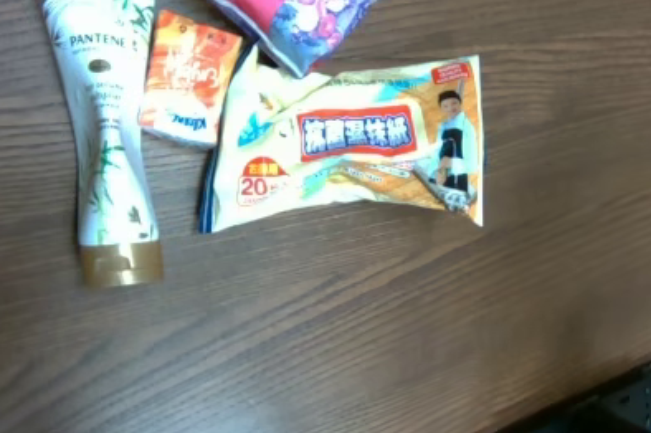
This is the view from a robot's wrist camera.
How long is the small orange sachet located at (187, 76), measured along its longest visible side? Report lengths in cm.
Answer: 7.7
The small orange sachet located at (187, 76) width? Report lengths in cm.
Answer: 4.9
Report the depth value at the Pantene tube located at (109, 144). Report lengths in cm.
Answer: 30.8
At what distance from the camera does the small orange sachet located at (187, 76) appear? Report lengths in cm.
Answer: 34.4
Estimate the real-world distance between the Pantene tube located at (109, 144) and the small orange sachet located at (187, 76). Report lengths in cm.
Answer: 7.2
